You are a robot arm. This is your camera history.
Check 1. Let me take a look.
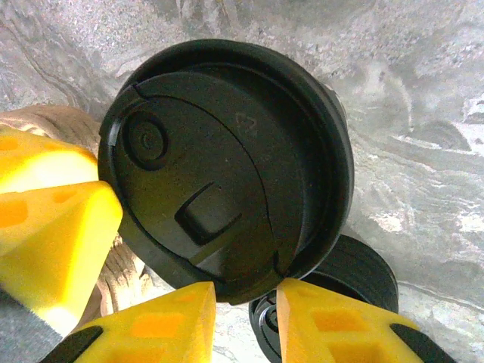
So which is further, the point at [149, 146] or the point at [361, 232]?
The point at [361, 232] is more distant.
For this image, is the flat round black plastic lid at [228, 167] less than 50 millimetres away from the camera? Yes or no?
No
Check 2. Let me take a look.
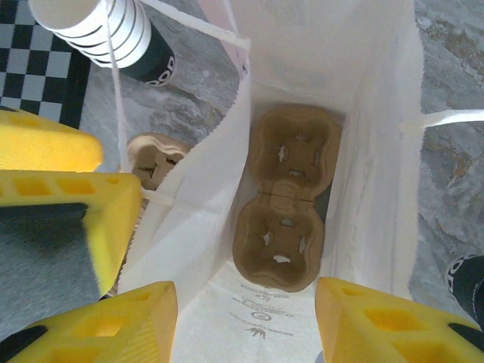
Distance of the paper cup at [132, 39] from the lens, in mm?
It's 330 millimetres away.
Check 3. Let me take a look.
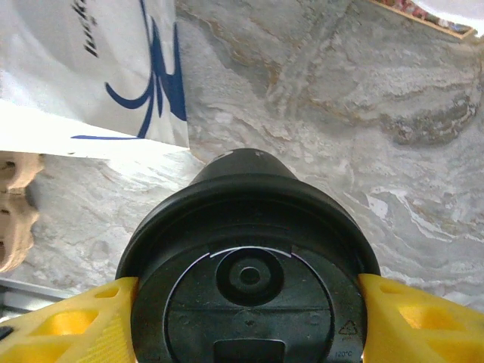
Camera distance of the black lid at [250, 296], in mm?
The depth is 83 millimetres.
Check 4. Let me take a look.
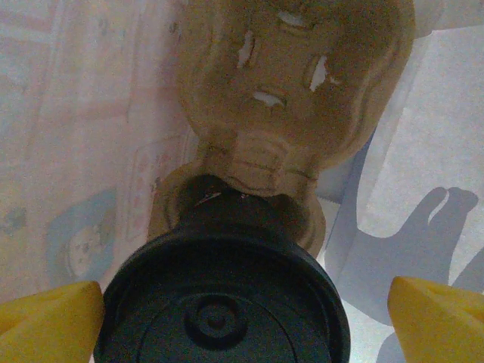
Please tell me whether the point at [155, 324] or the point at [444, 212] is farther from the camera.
Looks like the point at [444, 212].
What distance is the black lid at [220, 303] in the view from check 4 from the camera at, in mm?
About 84 millimetres from the camera.
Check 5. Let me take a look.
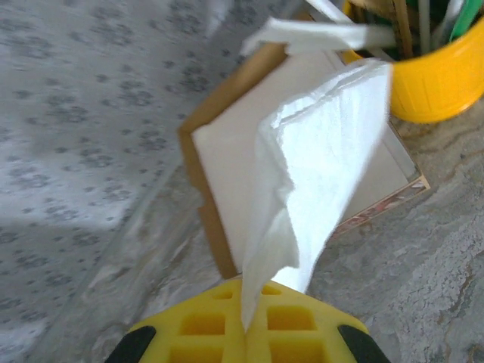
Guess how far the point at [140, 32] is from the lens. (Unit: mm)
About 350 millimetres from the camera.
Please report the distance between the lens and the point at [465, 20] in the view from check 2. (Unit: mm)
Somewhere near 357 millimetres.
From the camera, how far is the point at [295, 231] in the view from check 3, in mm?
77 millimetres from the camera.
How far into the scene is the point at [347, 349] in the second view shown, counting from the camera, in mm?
Depth: 68 millimetres.
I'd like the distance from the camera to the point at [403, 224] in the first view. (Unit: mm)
Maybe 185 millimetres.
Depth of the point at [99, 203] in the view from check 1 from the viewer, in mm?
Depth: 87 millimetres.
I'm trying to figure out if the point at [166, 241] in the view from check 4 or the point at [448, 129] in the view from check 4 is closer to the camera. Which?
Looks like the point at [166, 241] in the view from check 4.
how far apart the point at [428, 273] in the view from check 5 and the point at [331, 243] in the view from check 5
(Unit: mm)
Close to 87 millimetres.
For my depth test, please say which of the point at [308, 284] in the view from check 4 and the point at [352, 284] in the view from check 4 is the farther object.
The point at [352, 284] in the view from check 4, it's more distant.
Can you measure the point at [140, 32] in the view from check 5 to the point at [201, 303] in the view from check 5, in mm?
Roughly 365 millimetres.
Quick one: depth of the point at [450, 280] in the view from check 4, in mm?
I'd say 221 millimetres.
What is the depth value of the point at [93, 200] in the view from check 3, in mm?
That's 426 millimetres.
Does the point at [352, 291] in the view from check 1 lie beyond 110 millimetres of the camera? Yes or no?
Yes
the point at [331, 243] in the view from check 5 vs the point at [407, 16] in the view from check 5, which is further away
Looks like the point at [331, 243] in the view from check 5.
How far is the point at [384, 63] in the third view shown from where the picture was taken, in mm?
375 millimetres.
